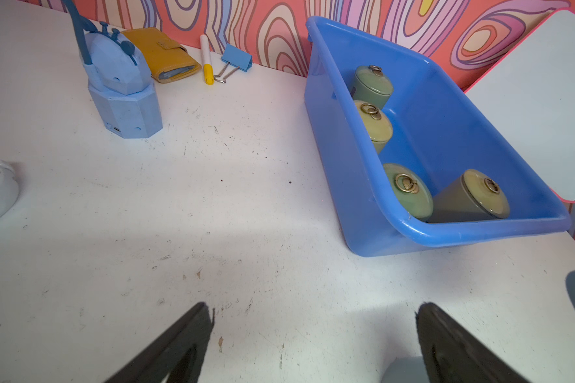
* **gripper advance to level with the marker (cm):** 34.9
* **gripper advance to level with the yellow wallet (cm):** 32.8
* **gripper advance to level with the yellow canister at [376, 121] (cm):** 25.0
* **EE vertical move in image to aim at the marker:** up
